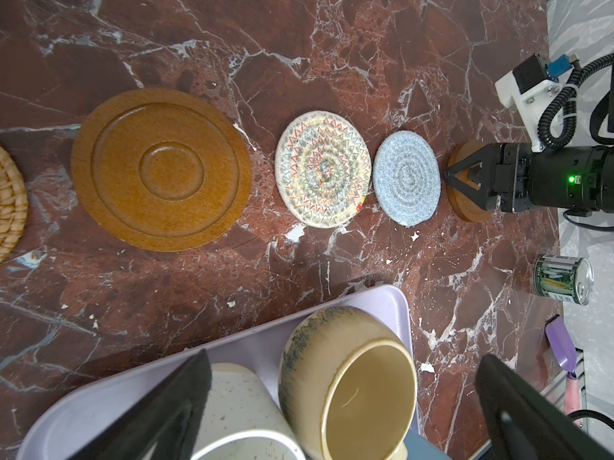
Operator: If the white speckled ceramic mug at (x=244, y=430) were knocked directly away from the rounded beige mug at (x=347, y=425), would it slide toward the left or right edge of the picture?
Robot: left
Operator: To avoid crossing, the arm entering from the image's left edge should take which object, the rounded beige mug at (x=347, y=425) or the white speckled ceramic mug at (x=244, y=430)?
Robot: the white speckled ceramic mug
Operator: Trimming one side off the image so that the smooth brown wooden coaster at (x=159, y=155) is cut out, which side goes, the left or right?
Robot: left
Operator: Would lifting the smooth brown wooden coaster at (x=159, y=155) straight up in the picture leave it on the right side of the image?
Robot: no
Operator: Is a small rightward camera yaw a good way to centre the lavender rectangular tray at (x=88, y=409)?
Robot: no
